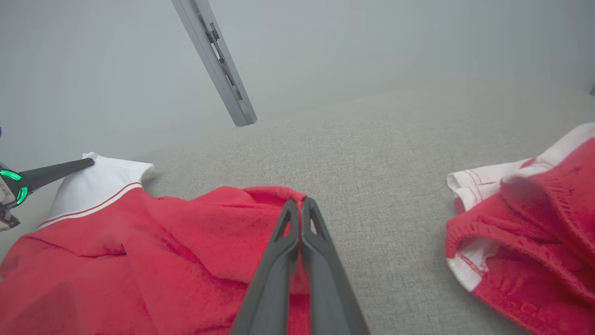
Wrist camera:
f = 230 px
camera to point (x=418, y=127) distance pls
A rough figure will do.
27 centimeters
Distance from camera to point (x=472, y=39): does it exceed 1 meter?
no
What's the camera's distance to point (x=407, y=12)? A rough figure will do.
50 centimeters
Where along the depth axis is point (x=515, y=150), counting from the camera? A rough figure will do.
20 centimeters
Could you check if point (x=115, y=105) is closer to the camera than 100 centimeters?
yes
